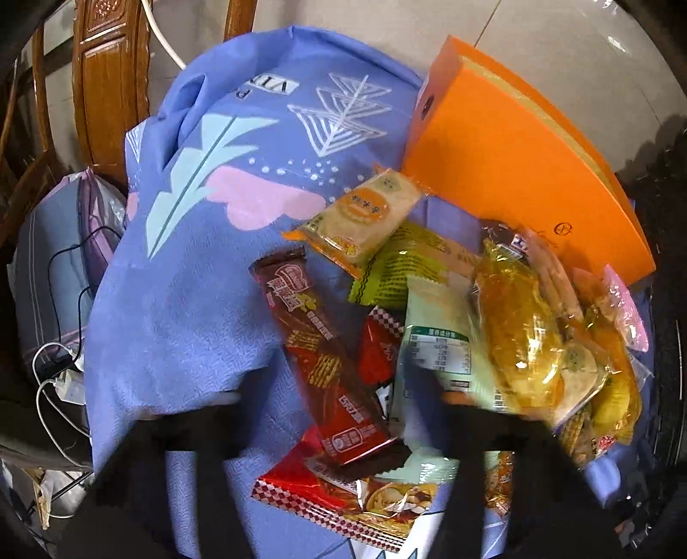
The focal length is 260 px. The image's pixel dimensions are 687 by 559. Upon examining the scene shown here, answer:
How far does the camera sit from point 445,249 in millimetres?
167

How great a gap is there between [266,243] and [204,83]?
200 mm

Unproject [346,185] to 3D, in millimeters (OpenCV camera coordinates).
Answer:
(5, -75, 196)

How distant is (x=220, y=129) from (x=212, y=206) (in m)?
0.10

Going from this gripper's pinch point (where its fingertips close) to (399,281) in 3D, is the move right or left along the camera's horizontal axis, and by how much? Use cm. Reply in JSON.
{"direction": "right", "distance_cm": 3.4}

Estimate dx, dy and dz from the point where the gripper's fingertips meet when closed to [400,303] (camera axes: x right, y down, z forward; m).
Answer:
(0.033, -0.024, 0.010)

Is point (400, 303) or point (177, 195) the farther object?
point (177, 195)

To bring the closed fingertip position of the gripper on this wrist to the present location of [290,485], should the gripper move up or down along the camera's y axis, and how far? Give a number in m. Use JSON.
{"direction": "down", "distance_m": 0.051}

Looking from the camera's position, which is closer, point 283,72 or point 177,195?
point 177,195

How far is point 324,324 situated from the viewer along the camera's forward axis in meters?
0.12

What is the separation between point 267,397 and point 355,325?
2.50 inches

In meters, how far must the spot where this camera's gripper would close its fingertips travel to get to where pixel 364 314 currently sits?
0.03

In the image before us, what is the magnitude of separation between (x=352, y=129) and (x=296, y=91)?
0.306ft

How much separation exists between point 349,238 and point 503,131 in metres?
0.14

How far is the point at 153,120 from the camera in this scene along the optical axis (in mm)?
215

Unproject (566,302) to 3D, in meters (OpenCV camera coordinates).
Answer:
(0.166, 0.014, 0.141)

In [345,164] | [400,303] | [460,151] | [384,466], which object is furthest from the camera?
[345,164]

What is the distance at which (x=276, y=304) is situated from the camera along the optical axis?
13.1cm

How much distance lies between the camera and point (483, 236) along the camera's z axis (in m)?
0.21

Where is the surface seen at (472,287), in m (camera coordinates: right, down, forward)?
(0.084, 0.003, 0.152)

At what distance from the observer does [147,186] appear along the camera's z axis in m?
0.23

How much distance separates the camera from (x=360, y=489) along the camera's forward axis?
0.09 m

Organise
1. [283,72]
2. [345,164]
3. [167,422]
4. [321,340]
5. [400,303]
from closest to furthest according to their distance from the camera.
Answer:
[167,422] < [321,340] < [400,303] < [345,164] < [283,72]

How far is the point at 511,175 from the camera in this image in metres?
0.16

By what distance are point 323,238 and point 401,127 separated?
0.651 ft

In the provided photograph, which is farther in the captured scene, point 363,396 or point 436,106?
point 436,106

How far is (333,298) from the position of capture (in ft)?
0.51
